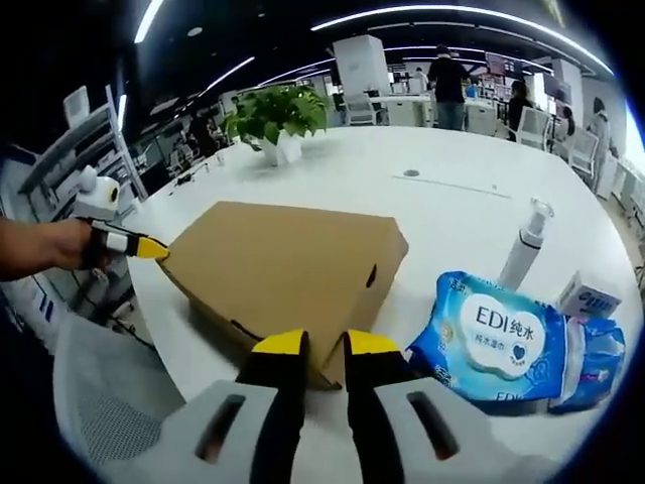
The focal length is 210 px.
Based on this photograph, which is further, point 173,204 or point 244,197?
point 173,204

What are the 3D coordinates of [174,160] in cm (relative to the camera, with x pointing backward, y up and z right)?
(-440.1, 207.9, -397.9)

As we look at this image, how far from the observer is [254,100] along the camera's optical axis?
0.528 m

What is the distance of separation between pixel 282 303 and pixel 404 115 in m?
3.241

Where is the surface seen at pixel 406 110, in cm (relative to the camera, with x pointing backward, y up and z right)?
(-247.0, 183.0, 119.2)

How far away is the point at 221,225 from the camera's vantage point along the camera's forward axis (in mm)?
252

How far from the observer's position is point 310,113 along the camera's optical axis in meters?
0.603

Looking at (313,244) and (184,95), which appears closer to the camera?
(313,244)

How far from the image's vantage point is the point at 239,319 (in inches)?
5.55

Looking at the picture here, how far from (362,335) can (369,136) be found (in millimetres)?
877

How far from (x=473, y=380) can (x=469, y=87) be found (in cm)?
538.0

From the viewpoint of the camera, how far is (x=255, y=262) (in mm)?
181

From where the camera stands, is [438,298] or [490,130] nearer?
[438,298]

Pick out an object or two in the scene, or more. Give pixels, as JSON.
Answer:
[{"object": "white spray bottle", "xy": [524, 247]}, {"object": "small white carton", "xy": [588, 297]}]

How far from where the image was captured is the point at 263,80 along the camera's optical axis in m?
4.987

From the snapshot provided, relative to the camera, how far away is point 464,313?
15.5cm

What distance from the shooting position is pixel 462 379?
0.115 m

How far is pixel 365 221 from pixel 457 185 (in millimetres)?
342
